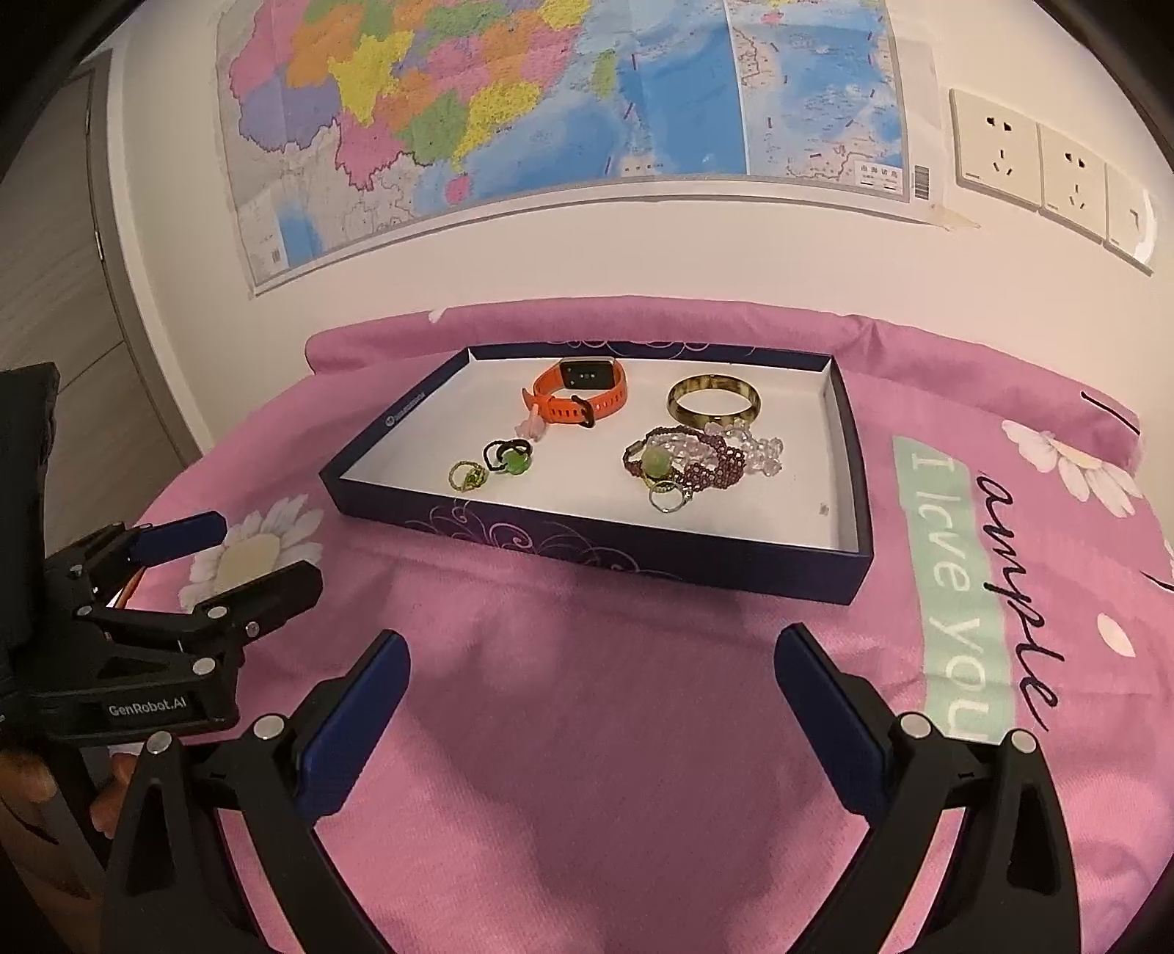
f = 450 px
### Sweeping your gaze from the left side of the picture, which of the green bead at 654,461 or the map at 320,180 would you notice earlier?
the map

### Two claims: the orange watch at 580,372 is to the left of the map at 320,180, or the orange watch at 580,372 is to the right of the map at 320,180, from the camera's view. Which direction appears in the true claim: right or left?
right

